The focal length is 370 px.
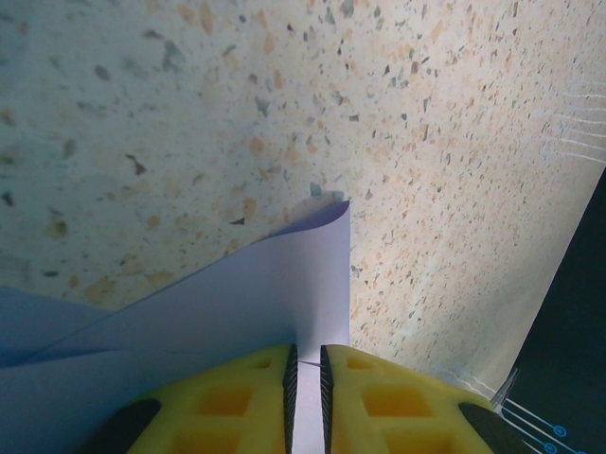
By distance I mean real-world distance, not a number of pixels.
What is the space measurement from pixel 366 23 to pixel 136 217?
0.057 metres

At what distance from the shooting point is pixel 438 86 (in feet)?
0.332

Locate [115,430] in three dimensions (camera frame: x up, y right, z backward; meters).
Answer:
(-0.031, -0.028, -0.055)

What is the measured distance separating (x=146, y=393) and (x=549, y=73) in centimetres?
20.2

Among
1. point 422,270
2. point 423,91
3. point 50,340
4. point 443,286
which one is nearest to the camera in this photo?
point 50,340

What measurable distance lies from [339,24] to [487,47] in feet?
0.232

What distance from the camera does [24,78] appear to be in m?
0.039

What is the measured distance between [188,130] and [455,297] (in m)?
0.174

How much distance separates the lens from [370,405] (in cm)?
6.7

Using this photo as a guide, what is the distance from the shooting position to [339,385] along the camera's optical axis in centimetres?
6.8

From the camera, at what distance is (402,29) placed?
8.1 centimetres

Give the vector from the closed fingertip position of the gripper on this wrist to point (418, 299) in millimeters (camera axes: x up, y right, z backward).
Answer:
(5, 46, -57)

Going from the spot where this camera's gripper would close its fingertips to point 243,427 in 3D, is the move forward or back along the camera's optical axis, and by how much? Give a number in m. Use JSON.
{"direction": "back", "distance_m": 0.037}

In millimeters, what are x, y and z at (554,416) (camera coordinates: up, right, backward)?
(-317, 418, -606)

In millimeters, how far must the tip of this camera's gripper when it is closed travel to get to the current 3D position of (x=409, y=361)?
98

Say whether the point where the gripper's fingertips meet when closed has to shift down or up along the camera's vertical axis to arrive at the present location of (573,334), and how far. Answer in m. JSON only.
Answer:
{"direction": "down", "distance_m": 0.139}

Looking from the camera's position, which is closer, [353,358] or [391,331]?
[353,358]

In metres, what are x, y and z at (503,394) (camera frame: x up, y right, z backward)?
(-0.274, 0.325, -0.593)

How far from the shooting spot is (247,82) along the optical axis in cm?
5.8

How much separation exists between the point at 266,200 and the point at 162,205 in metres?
0.021

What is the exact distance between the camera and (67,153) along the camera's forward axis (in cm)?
4.4

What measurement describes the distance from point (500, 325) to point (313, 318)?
11.93 inches

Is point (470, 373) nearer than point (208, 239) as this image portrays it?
No

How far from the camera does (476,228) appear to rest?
17.2cm

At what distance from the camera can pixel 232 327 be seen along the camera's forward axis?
2.94 inches

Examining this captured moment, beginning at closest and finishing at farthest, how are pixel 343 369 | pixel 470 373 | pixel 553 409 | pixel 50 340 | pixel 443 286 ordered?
pixel 50 340, pixel 343 369, pixel 443 286, pixel 470 373, pixel 553 409

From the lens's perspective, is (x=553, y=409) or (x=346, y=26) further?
(x=553, y=409)
